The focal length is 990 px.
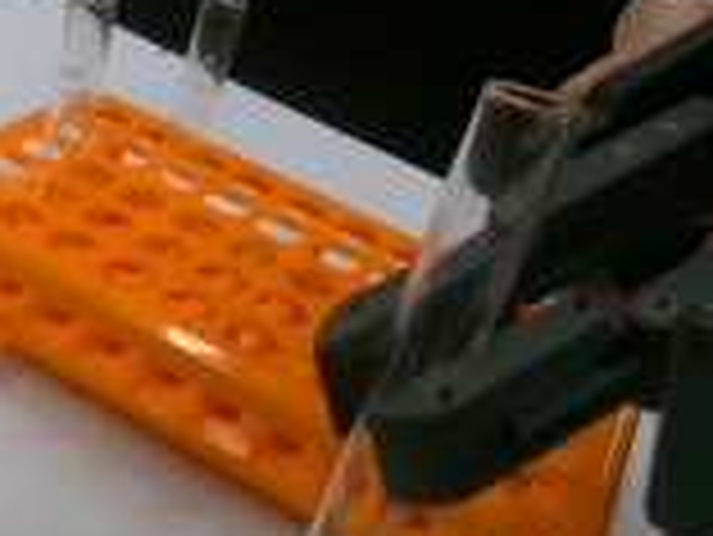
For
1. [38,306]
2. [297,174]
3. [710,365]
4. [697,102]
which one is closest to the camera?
[710,365]

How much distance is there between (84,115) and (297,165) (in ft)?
0.636

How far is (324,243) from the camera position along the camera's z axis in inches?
14.32

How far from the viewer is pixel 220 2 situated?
337 millimetres

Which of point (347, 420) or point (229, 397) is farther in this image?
point (229, 397)

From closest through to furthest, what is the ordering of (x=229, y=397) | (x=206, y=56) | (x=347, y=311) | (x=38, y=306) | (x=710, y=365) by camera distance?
1. (x=710, y=365)
2. (x=347, y=311)
3. (x=229, y=397)
4. (x=38, y=306)
5. (x=206, y=56)

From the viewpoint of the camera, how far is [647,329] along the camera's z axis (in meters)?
0.159

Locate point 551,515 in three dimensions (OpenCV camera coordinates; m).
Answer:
(0.052, 0.068, 0.281)

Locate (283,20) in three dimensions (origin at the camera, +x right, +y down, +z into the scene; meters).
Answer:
(-0.096, -0.306, 1.253)

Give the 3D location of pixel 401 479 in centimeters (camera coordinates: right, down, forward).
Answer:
(0.6, 3.3, 15.7)

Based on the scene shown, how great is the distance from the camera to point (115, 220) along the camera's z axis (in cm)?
33.6

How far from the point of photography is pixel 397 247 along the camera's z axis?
0.378m

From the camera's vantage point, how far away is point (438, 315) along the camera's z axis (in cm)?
15.9

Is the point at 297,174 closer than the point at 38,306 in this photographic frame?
No

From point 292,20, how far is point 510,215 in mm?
1138

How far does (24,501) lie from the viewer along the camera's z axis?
0.277 metres

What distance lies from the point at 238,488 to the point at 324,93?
0.988 meters

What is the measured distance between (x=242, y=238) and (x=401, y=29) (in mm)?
884

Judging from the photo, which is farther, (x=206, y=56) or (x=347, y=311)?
(x=206, y=56)

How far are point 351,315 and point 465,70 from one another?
1.026m

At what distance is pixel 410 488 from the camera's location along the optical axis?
0.517 feet

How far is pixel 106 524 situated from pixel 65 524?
0.012 meters

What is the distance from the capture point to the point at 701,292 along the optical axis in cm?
16.3
